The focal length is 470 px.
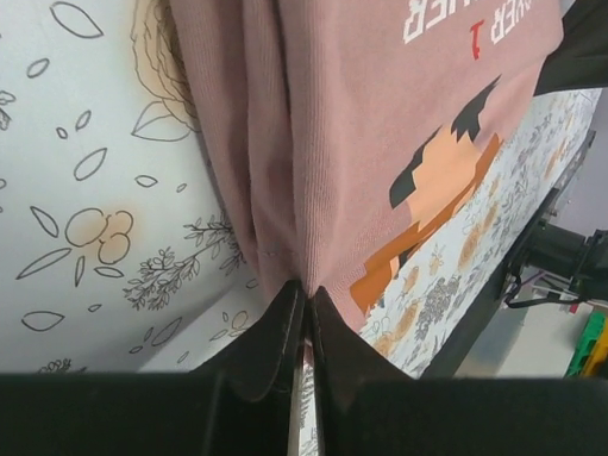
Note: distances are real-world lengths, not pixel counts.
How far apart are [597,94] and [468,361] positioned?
0.435 m

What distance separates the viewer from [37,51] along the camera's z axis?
8.3 cm

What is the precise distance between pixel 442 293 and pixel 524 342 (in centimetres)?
266.0

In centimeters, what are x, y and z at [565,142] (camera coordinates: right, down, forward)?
(34.1, -11.1, 60.1)

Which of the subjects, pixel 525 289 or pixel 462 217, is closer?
pixel 462 217

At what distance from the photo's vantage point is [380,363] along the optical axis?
8.2 cm

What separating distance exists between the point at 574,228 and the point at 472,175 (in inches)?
31.22

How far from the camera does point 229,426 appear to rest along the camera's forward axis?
0.038 meters

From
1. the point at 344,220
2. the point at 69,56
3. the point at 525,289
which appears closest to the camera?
the point at 69,56

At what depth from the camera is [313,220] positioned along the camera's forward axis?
0.405 ft

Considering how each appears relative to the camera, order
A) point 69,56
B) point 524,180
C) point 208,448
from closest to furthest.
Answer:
point 208,448
point 69,56
point 524,180

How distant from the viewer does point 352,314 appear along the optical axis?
0.172 metres

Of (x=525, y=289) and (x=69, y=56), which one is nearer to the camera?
(x=69, y=56)

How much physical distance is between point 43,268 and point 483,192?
1.071ft

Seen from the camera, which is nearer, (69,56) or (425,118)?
(69,56)

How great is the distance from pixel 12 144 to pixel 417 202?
0.452 feet

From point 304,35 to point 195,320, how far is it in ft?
0.291

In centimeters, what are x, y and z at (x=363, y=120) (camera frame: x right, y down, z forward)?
(1.6, -3.0, 13.0)

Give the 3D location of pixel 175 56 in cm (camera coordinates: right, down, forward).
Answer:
(-2.9, -3.9, 10.6)

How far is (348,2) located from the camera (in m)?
0.108

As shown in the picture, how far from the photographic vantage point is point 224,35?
104 mm

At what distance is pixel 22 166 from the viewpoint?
0.088m

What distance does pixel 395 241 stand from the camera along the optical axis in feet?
0.590
